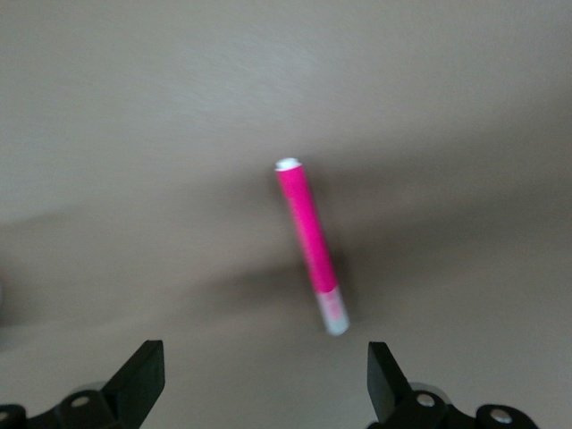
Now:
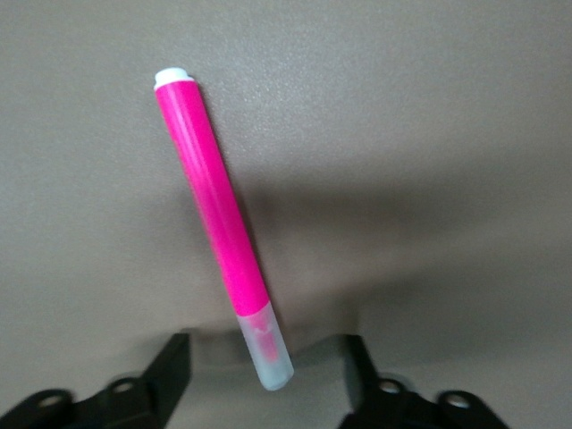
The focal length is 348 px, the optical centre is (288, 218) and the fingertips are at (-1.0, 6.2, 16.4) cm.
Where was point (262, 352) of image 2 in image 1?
[330, 313]
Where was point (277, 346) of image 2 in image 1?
[340, 310]
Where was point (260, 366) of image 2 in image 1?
[329, 321]
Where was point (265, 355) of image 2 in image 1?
[332, 315]
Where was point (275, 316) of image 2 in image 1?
[341, 293]
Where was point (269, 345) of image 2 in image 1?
[335, 309]
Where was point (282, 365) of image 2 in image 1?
[343, 322]
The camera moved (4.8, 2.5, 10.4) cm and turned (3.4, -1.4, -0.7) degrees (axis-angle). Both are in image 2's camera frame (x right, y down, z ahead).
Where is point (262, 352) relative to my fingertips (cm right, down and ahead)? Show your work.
In image 1: (330, 313)
Lens distortion: small
Without the rotation = (330, 313) rotated by (-3.4, 1.4, 0.7) degrees = (338, 337)
Shift in x = 338 - 262 = 76 px
Pixels from centre = 338 - 288 = 50 px
Depth = (focal length × move right - pixels from centre × move ahead) / shift = (348 × 4.8 - 50 × 10.4) / 76 = (1670.4 - 520) / 76 = 1150.4 / 76 = 15.1 cm
Right of the camera = (x - centre x) × depth / focal length = (262 - 288) × 15.1 / 348 = -1.1 cm
Down from the camera = (y - centre y) × depth / focal length = (352 - 218) × 15.1 / 348 = 5.8 cm
From the fingertips = (right, down, depth) - fingertips = (-1.1, 5.8, 15.1) - (-1.0, 6.2, 16.4) = (-0.1, -0.4, -1.3) cm
Between the fingers? yes
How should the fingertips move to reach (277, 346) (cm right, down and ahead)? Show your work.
In image 1: (340, 310)
Lens distortion: small
Without the rotation = (340, 310) rotated by (-3.4, 1.4, 0.7) degrees = (348, 334)
Shift in x = 348 - 277 = 71 px
Pixels from centre = 348 - 288 = 60 px
Depth = (focal length × move right - pixels from centre × move ahead) / shift = (348 × 4.8 - 60 × 10.4) / 71 = (1670.4 - 624) / 71 = 1046.4 / 71 = 14.7 cm
Right of the camera = (x - centre x) × depth / focal length = (277 - 288) × 14.7 / 348 = -0.5 cm
Down from the camera = (y - centre y) × depth / focal length = (346 - 218) × 14.7 / 348 = 5.4 cm
From the fingertips = (right, down, depth) - fingertips = (-0.5, 5.4, 14.7) - (-1.0, 6.2, 16.4) = (0.5, -0.8, -1.7) cm
Between the fingers? yes
